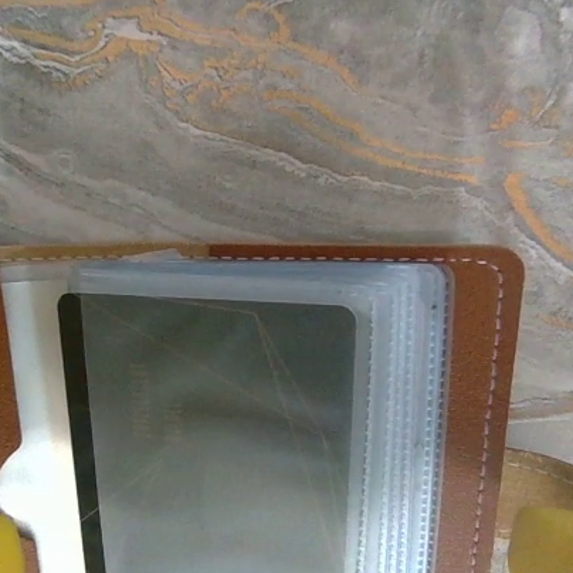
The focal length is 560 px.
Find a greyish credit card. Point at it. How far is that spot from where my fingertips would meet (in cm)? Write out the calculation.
Where the fingertips would meet: at (266, 538), depth ≈ 9.3 cm
Greyish credit card: at (212, 406), depth ≈ 9.9 cm
Ahead = object depth − fingertip depth = 9.9 − 9.3 = 0.6 cm
Right of the fingertips ≈ -1.0 cm
Down from the fingertips ≈ -2.2 cm
Total distance = √(ahead² + right² + down²) = √(0.6² + (-1.0)² + (-2.2)²) = 2.5 cm
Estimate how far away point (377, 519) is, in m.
0.103
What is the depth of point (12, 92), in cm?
10.5
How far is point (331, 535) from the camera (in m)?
0.103
